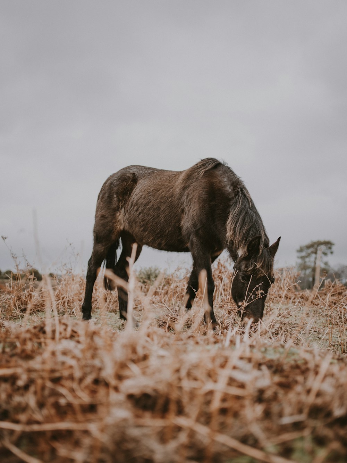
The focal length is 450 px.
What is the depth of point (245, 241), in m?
2.91
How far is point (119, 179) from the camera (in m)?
3.87
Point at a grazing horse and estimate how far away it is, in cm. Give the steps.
Position in the image: (183, 227)
Endpoints: (97, 209), (274, 254)
Apparent size = √((274 - 97)² + (254 - 209)²) = 183 px
Actual size ≈ 136.0 cm
Distance = focal length · actual size / apparent size = 450 · 136.0 / 183 = 334.4 cm
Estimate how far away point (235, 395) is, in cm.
145.5
